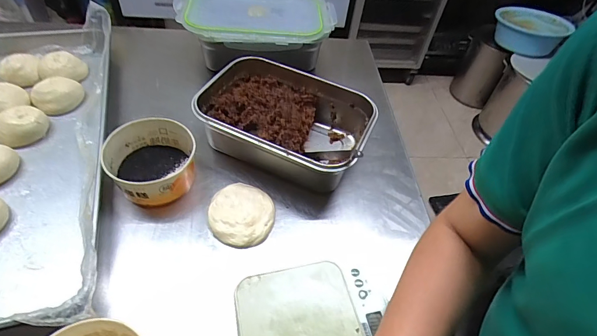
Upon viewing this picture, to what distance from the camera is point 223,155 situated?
2.084 ft

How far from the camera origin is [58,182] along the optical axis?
56.6cm

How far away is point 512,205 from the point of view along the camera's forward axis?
0.291 meters

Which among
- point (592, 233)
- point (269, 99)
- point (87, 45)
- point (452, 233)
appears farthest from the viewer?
point (87, 45)

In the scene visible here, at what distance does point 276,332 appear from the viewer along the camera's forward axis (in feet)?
1.368

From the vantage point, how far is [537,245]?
246 mm

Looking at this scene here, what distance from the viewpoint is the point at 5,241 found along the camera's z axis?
0.497 metres

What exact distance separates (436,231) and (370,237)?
19.4cm

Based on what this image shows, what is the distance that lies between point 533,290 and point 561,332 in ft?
0.122

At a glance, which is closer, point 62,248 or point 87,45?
point 62,248

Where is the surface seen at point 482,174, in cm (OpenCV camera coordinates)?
(16.6, 0.6, 32.1)

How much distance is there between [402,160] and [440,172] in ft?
4.500

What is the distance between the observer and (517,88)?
182.4cm

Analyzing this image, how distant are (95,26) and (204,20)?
24.4cm

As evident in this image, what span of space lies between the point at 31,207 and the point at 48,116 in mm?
205

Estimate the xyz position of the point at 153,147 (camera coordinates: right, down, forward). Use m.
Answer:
(-0.253, -0.036, 0.618)

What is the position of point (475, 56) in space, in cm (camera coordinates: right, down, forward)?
(102.3, -64.6, 205.4)

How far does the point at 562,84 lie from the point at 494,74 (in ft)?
7.252

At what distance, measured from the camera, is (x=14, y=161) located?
569mm

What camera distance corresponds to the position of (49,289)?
17.57 inches

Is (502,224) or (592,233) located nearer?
(592,233)

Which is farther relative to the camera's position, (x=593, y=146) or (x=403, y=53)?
(x=403, y=53)

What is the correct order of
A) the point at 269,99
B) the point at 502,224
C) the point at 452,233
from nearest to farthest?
the point at 502,224, the point at 452,233, the point at 269,99
